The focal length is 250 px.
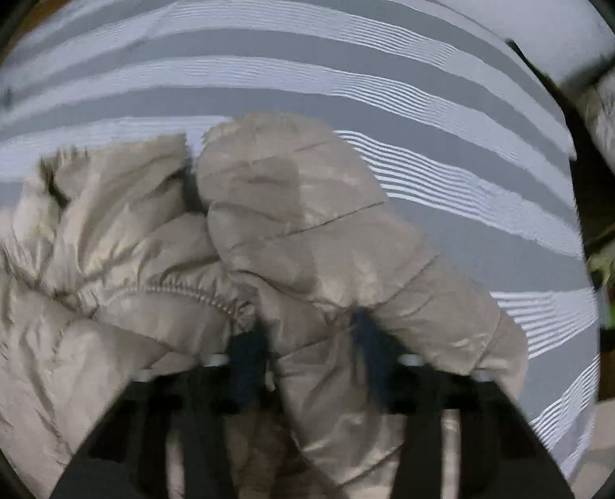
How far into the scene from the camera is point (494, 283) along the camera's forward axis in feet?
0.734

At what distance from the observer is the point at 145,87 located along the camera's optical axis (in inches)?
10.38

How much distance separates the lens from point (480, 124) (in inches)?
13.74

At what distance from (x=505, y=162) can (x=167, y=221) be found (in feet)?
1.708

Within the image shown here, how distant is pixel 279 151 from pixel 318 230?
71mm

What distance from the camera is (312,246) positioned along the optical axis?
0.439 feet

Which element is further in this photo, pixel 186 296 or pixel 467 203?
pixel 467 203

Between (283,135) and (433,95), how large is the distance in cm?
36.2

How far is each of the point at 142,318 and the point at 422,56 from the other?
1.920ft

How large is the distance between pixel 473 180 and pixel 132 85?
560 millimetres

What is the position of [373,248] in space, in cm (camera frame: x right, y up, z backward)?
(3.7, 0.1, -13.5)

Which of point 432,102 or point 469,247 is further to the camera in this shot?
point 432,102

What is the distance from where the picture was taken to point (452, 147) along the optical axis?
0.315 meters

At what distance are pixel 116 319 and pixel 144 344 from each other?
0.085 feet

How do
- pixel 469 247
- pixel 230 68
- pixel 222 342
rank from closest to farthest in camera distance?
pixel 222 342, pixel 469 247, pixel 230 68

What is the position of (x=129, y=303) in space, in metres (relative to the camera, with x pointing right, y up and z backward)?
(-0.102, -0.031, -0.114)

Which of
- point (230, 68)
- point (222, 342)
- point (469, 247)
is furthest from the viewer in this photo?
point (230, 68)

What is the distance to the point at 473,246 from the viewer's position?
23.9cm

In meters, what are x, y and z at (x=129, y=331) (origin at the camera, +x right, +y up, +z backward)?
(-0.100, -0.046, -0.108)

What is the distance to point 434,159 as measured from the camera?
0.954ft

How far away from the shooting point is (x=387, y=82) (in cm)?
33.7

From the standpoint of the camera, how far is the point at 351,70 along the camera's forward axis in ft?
1.092
